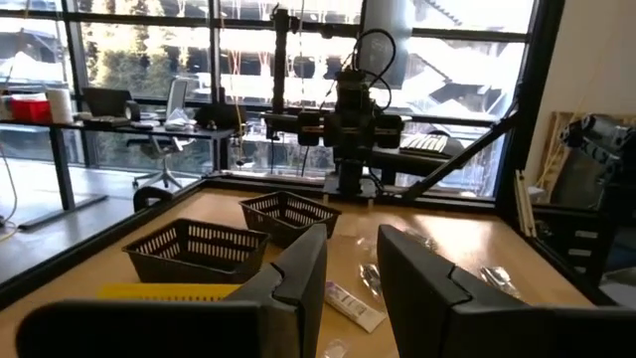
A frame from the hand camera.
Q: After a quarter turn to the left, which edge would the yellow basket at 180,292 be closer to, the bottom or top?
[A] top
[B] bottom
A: [B] bottom
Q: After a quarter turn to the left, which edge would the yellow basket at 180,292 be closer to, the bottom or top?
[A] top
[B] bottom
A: [B] bottom
